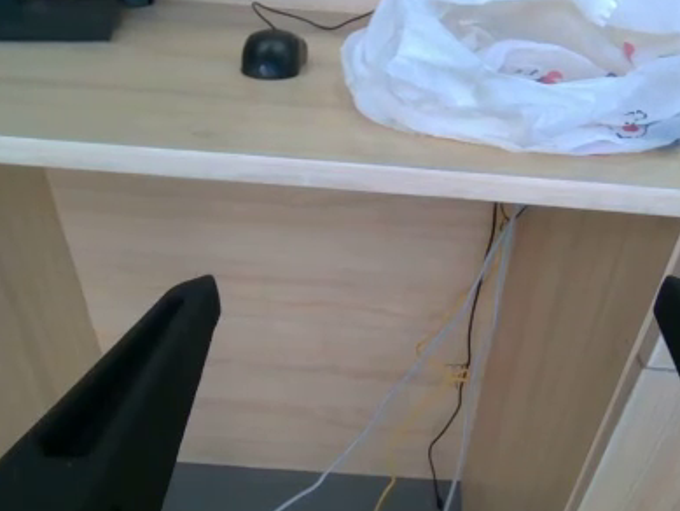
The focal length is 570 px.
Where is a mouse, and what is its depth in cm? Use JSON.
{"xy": [273, 55], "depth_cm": 51.9}
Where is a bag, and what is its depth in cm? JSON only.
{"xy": [523, 88], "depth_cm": 35.8}
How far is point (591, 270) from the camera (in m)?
0.584
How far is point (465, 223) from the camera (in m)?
0.931
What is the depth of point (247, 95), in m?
0.476
